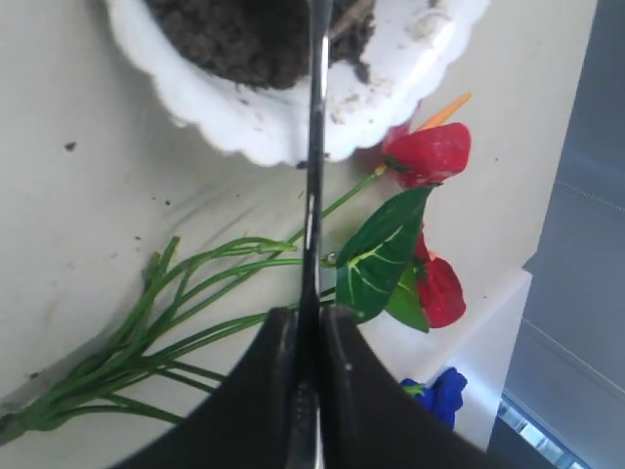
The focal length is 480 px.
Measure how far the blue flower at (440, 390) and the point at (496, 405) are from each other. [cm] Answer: I get 48.9cm.
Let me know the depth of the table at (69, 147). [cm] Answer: The depth is 17.2cm.
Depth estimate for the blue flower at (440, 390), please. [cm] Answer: Somewhere near 60.7cm.
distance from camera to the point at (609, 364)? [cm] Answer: It's roughly 124.8cm from the lens.
